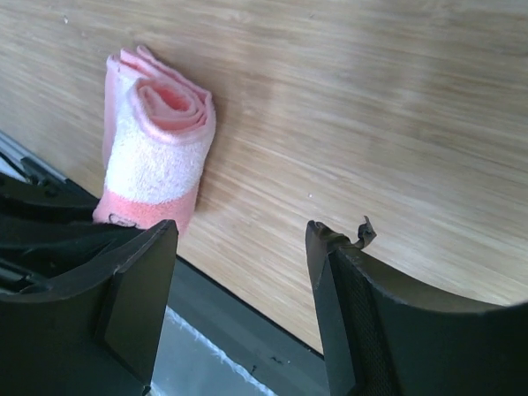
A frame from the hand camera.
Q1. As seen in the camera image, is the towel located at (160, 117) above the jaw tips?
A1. Yes.

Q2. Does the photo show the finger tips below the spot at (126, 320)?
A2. No.

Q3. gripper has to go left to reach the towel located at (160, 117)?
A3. yes

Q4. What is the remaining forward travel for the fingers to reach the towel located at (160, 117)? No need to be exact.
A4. Approximately 8cm.

